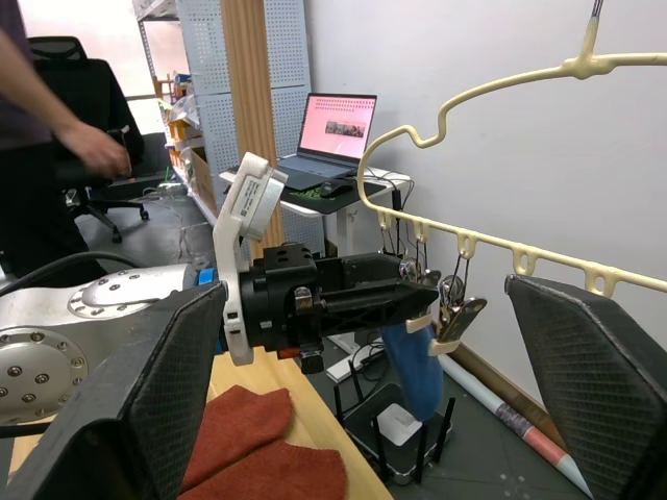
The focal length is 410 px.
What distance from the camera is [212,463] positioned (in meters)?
0.362

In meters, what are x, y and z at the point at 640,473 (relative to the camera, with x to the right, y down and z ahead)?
(0.048, 0.035, 0.063)

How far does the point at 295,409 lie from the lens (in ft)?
1.402

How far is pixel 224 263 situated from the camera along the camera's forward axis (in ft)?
0.704

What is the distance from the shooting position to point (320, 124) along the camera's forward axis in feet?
5.006

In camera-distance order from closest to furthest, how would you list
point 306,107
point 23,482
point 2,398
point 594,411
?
1. point 23,482
2. point 594,411
3. point 2,398
4. point 306,107

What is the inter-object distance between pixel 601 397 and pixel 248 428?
381 mm

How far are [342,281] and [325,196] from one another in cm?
91.2

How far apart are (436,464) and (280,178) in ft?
3.586

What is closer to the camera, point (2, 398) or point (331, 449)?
point (2, 398)

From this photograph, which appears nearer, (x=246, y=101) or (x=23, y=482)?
(x=23, y=482)

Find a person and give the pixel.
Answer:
(42, 147)

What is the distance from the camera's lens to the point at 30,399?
19.2 centimetres

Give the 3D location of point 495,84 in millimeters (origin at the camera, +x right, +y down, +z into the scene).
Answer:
(77, -78, 194)

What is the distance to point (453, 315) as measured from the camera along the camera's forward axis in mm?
226

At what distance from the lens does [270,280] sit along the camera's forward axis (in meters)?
0.215

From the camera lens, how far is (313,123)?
61.20 inches

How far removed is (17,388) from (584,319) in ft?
0.743
